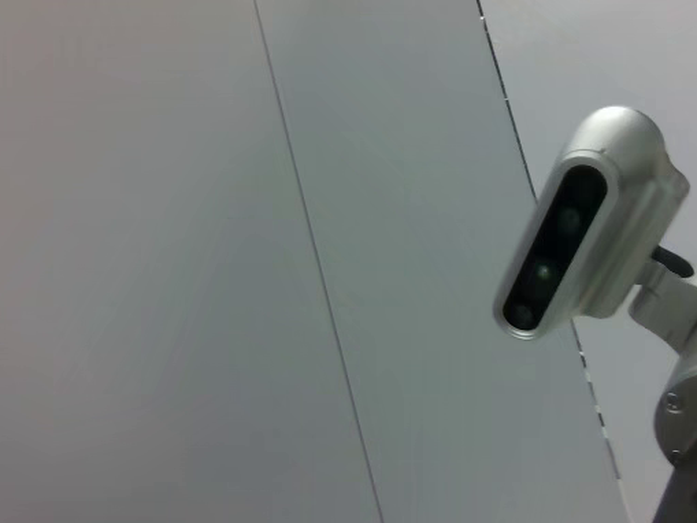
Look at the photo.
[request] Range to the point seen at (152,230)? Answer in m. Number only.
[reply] 0.572
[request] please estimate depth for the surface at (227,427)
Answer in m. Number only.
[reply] 0.570
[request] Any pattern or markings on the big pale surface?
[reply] It's plain apart from thin, roughly straight seam lines running diagonally across it.
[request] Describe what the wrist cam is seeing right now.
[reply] The view is mostly a plain, pale grey panelled surface with thin seams running diagonally across it. On the right, a silver device with a rounded housing and a dark lens window is held on a jointed mount. No loose objects are in view.
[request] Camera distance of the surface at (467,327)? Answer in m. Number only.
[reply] 0.821
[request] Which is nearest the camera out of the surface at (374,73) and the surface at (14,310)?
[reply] surface at (14,310)
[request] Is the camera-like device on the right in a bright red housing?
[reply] No, its housing is silver.
